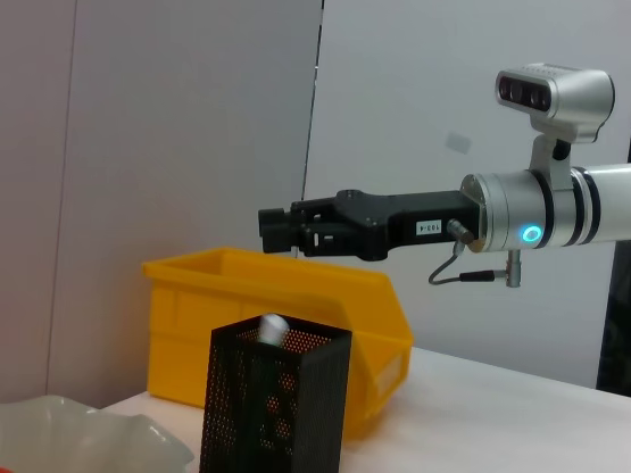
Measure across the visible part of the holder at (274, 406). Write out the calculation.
Physical size ≈ 9.6 cm
Edge pixels: (205, 390), (345, 402)
Apparent size = √((345 − 205)² + (402 − 390)²) = 141 px
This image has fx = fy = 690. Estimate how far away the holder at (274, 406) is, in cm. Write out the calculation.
Distance from the camera = focal length × physical size / apparent size = 690 × 9.6 / 141 = 47.0 cm
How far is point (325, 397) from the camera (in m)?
0.462
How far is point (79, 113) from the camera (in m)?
0.566
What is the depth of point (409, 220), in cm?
52.0
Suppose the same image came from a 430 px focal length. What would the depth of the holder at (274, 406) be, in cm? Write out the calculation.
Distance from the camera = focal length × physical size / apparent size = 430 × 9.6 / 141 = 29.3 cm
